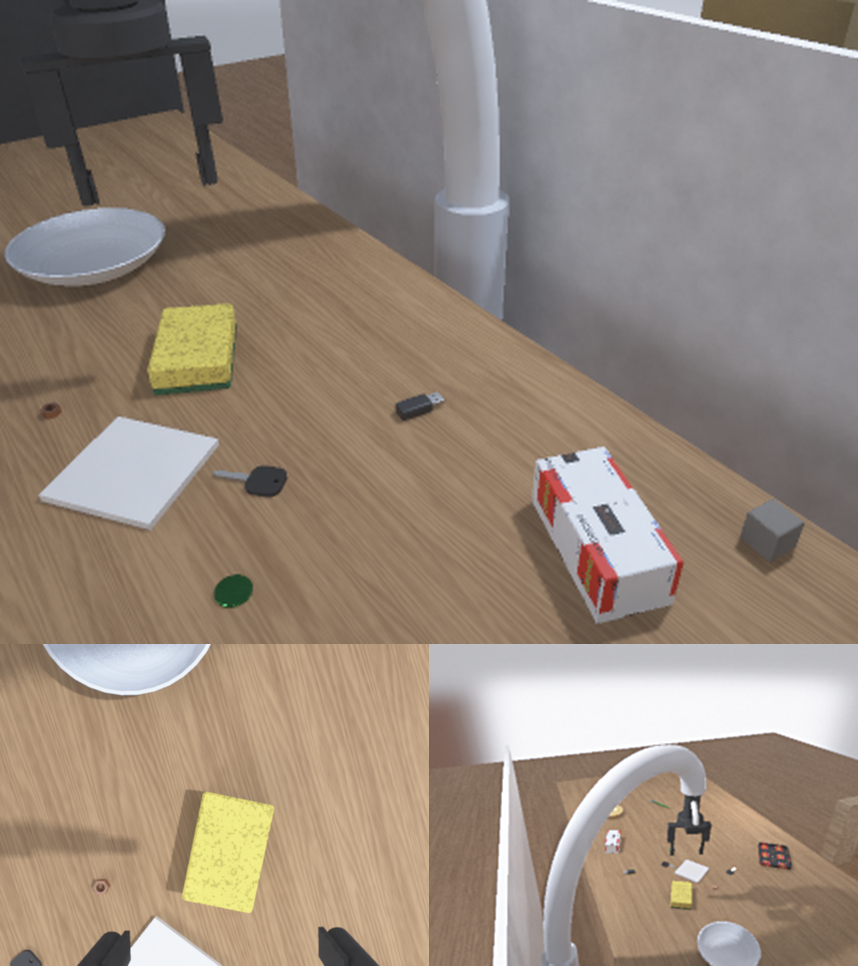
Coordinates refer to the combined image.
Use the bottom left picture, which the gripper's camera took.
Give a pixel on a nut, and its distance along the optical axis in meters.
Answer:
[97, 886], 0.281 meters

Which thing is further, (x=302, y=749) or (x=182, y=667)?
(x=302, y=749)

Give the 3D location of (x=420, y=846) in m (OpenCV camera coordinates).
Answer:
(0.202, 0.041, 0.286)

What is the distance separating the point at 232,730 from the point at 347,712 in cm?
11.1

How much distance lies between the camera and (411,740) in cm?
28.2

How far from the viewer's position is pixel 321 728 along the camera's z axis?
0.920 feet

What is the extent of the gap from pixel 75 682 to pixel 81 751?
0.213ft

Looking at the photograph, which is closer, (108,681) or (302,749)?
(108,681)

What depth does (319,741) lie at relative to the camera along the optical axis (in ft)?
0.921

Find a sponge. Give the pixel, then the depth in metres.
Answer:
(227, 852), 0.257 metres

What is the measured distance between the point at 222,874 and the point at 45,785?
189 millimetres

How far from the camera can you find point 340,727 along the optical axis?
0.280 meters

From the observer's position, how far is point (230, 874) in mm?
258

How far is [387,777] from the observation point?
0.283 metres

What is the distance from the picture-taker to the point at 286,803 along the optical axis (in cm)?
28.3

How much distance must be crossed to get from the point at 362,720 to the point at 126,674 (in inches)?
8.92

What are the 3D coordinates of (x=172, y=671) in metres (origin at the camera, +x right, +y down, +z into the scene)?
(-0.037, -0.118, 0.259)

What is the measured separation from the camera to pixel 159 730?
27.9 centimetres

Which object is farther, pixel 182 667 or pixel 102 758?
pixel 102 758
